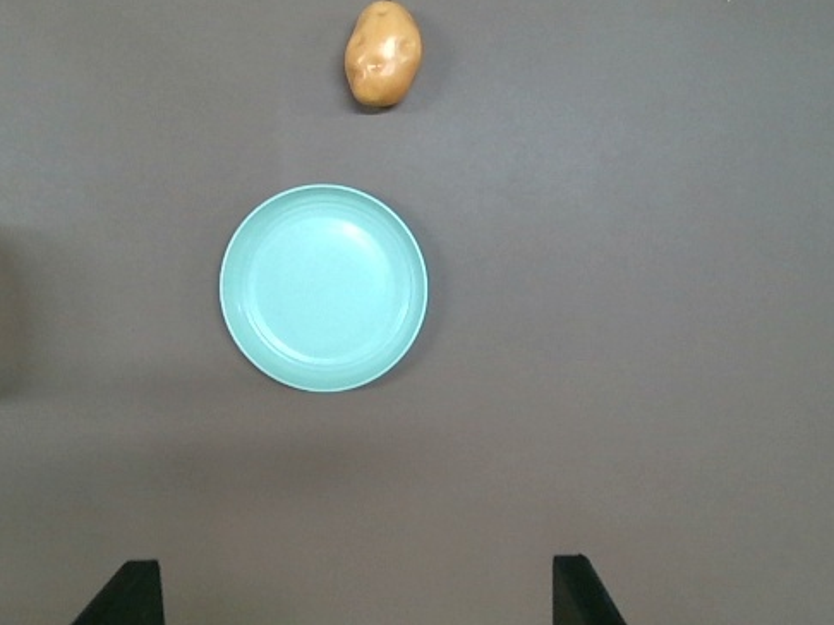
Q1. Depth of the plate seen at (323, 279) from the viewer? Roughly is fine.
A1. Maybe 25 inches.

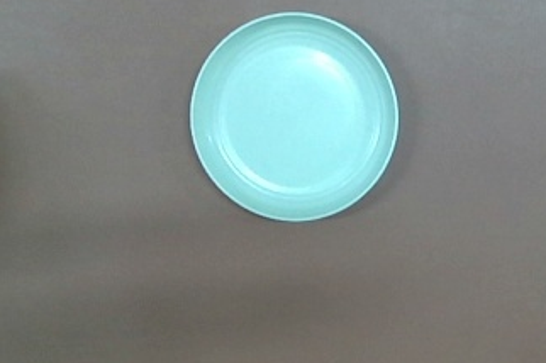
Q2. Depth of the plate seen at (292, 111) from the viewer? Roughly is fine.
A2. Maybe 25 inches.

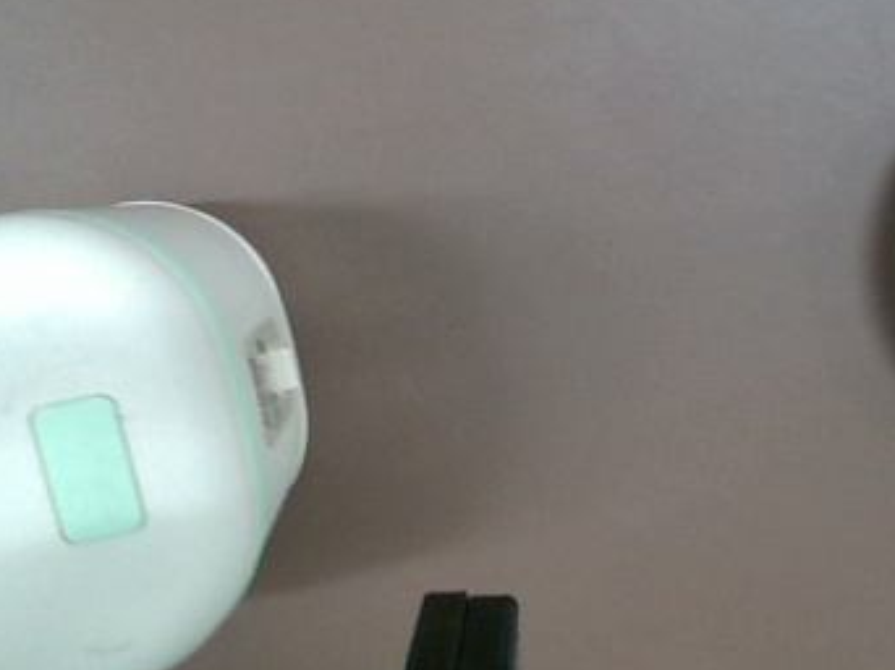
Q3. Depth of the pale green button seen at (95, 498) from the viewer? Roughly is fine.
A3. Maybe 12 inches.

